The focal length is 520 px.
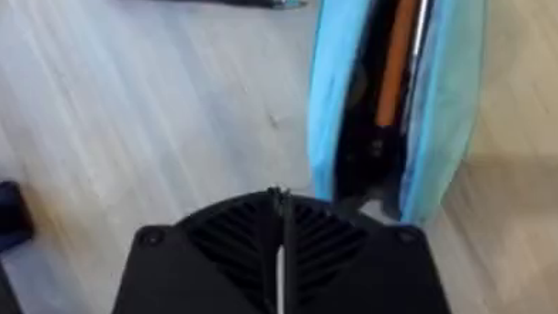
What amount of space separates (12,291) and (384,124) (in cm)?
31.0

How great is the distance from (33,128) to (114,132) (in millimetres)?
66

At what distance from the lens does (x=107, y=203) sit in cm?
36.9

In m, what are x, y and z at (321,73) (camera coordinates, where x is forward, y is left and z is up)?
(0.244, -0.020, 0.039)

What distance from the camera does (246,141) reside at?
1.126 ft

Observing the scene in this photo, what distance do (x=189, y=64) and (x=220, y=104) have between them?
0.035 meters

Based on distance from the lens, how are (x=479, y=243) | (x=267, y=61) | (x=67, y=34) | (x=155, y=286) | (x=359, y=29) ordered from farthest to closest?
(x=67, y=34)
(x=267, y=61)
(x=479, y=243)
(x=359, y=29)
(x=155, y=286)

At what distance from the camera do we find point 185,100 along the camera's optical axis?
0.351 metres

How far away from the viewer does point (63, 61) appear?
0.371 meters

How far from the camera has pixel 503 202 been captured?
309 mm

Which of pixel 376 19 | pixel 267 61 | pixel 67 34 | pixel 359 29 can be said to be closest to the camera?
pixel 359 29

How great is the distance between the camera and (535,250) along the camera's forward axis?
1.004 ft

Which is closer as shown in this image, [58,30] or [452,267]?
[452,267]

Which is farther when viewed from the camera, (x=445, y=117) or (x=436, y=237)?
(x=436, y=237)

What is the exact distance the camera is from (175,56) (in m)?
0.351

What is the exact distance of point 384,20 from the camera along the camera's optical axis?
28.7 cm

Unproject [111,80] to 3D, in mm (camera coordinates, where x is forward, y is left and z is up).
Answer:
(363, 117, 54)

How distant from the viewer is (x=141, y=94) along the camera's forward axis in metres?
0.359

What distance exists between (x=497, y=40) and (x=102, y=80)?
25.9cm

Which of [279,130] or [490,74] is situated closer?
[490,74]

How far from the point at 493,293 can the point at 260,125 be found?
0.579 ft

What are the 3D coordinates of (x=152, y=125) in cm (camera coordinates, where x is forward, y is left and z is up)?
(35.8, 8.7, 2.2)
